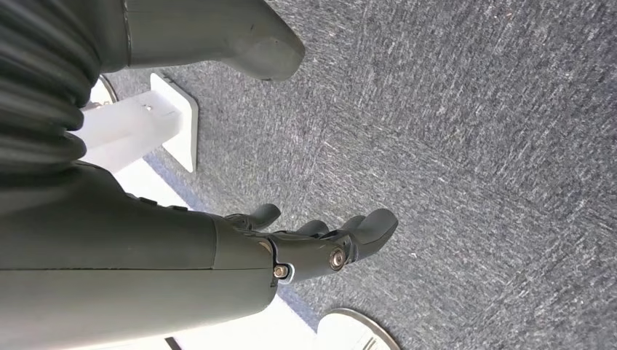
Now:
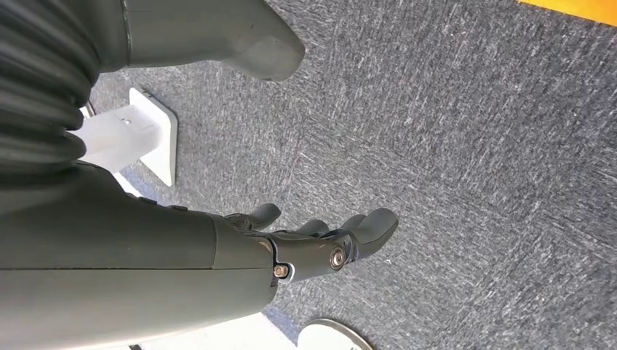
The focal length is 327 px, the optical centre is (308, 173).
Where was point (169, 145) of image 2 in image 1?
[191, 131]
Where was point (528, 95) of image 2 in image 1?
[581, 84]
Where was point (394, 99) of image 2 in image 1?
[427, 87]
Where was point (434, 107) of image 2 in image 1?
[470, 96]
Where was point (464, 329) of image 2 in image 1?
[492, 326]
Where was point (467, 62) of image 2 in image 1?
[511, 47]
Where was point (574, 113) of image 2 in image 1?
out of view
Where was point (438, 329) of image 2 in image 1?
[463, 325]
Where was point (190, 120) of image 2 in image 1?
[211, 106]
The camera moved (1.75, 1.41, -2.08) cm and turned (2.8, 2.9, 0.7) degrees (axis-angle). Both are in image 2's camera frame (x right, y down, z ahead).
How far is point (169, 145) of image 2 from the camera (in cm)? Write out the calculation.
Same point in image 1: (191, 131)
Lens distortion: small
With the camera's turn undone = (191, 131) rotated by (-2.8, -2.9, -0.7) degrees = (172, 148)
Parallax in x = 172 - 169 = 3 px, too small to triangulate
Estimated depth ≈ 121.0 cm
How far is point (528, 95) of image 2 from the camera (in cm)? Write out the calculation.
Same point in image 1: (581, 84)
Lens distortion: small
With the camera's turn undone = (581, 84) rotated by (-2.8, -2.9, -0.7) degrees = (550, 101)
Parallax in x = 550 - 528 = 22 px
Pixels from centre = 550 - 308 = 242 px
Depth = (focal length * move right - pixels from centre * move ahead) / parallax = (327 * 1.75 - 242 * (-2.08)) / 22 = (572.25 - (-503.36)) / 22 = 1075.61 / 22 = 48.9 cm
